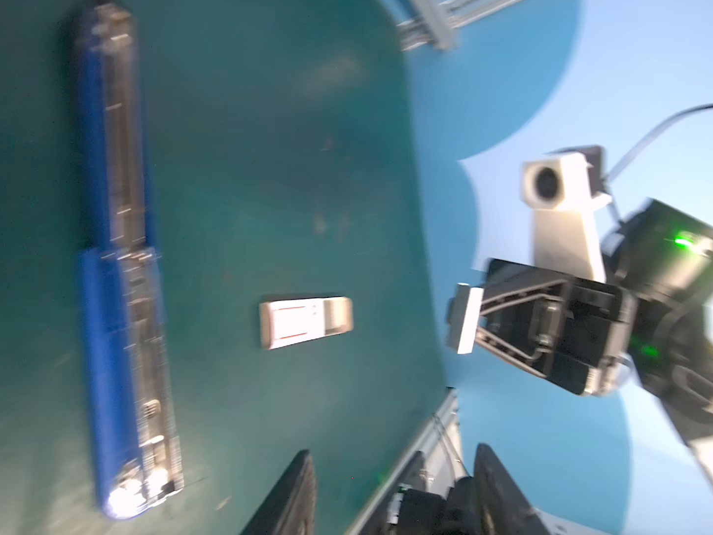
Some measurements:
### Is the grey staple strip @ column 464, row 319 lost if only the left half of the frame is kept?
Yes.

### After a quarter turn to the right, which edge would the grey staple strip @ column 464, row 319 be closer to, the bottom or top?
Bottom.

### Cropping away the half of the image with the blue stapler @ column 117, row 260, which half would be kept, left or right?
Right.

